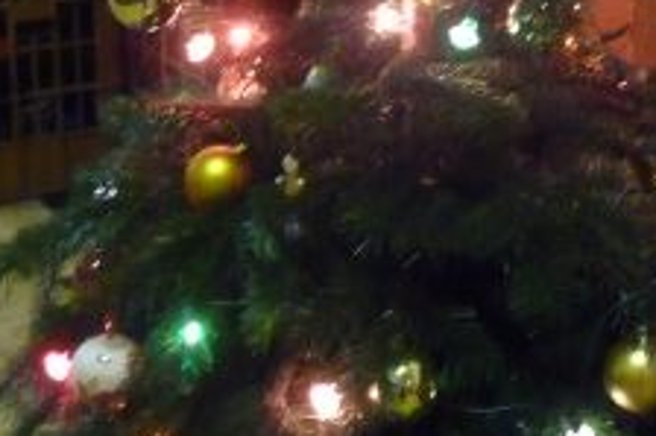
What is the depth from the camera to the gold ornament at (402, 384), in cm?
139.0
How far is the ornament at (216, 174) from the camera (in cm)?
143.0
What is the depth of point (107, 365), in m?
1.40
